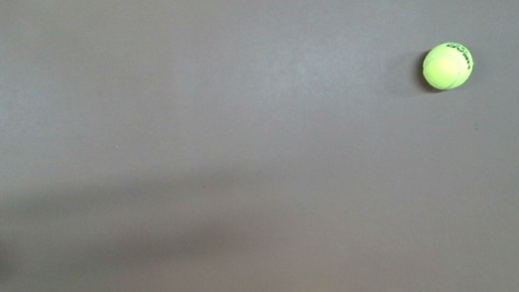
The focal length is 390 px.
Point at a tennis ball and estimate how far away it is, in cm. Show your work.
Pixel: (449, 63)
Opposite edges: (448, 43), (448, 88)
Size in pixels = 88 - 43 = 45 px
Real size ≈ 6.4 cm
Depth = focal length * real size / size in pixels = 390 * 6.4 / 45 = 55.5 cm
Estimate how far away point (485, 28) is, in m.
0.584
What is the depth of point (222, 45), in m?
0.593
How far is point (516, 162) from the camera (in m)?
0.619
